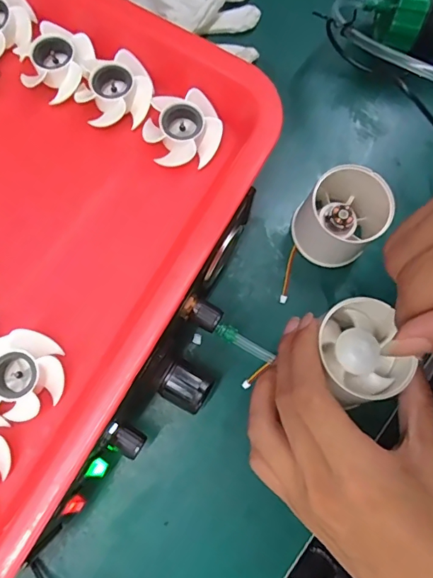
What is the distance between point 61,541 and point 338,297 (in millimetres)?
242

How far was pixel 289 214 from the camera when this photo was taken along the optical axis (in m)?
0.33

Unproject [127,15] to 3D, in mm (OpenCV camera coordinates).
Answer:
(-51, -156, 258)

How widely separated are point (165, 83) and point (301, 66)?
0.456ft

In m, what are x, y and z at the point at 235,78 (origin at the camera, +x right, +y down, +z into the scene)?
(0.010, -0.115, 0.248)

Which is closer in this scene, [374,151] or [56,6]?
[56,6]

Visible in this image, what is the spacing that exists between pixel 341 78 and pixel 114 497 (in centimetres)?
34.3

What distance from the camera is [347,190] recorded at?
1.048 ft

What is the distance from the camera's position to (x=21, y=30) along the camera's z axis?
0.27 metres

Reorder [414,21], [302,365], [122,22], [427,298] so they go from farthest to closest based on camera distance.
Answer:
1. [414,21]
2. [122,22]
3. [302,365]
4. [427,298]

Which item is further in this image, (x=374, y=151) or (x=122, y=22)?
(x=374, y=151)

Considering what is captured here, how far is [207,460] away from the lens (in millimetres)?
299

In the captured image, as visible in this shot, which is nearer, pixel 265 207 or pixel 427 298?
pixel 427 298

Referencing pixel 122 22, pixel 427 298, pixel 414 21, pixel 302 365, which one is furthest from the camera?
pixel 414 21

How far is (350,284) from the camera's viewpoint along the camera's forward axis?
323mm

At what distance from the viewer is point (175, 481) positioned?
294 millimetres

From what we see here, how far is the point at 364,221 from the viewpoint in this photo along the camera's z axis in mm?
318

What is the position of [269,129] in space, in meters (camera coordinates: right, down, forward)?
(0.029, -0.088, 0.249)

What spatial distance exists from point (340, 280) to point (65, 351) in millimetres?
192

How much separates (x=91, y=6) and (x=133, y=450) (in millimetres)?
258

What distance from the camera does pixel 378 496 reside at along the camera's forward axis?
7.60 inches

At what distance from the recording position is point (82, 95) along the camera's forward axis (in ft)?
0.85

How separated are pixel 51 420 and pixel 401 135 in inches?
12.25
